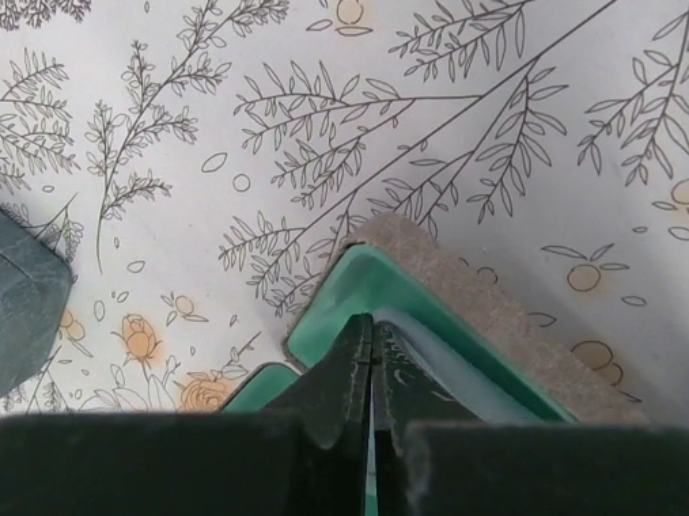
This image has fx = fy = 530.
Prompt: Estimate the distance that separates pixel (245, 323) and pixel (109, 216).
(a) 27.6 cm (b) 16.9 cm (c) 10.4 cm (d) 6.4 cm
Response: (d) 6.4 cm

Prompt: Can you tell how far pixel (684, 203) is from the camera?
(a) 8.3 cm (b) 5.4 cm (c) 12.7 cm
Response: (c) 12.7 cm

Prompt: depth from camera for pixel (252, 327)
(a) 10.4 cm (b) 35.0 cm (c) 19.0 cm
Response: (c) 19.0 cm

